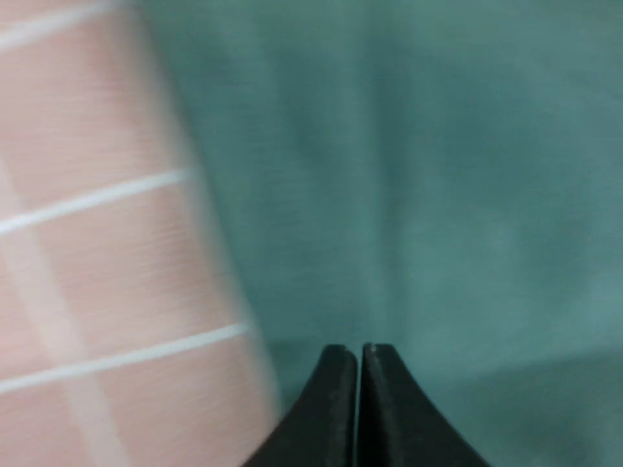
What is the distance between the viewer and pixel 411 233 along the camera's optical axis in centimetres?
13.7

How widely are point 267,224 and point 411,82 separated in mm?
47

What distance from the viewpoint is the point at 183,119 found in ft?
0.46

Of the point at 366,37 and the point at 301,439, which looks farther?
the point at 366,37

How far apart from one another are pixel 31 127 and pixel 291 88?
0.215ft

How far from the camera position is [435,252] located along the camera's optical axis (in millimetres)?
137

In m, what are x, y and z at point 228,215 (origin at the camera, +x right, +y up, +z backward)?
(-0.020, 0.004, -0.142)

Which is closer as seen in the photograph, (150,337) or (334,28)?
(334,28)

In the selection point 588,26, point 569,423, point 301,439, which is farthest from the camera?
point 569,423

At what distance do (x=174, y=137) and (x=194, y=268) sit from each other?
33mm

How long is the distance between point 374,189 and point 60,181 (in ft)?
0.26

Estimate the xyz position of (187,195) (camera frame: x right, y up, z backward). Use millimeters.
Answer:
(-30, 9, -145)

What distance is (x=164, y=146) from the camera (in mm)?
143

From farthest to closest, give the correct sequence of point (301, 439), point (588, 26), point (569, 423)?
point (569, 423), point (588, 26), point (301, 439)

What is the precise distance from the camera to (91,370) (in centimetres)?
15.8

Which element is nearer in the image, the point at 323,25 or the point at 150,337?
the point at 323,25

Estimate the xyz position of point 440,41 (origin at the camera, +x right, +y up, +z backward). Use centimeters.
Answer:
(2.8, 4.1, -12.6)

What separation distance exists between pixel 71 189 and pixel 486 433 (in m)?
0.12

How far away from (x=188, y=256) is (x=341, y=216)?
4.0 cm

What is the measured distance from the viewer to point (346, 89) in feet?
0.43

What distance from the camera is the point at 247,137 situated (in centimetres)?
13.7

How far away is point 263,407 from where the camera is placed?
15.2cm

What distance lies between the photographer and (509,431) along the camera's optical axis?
0.14 metres
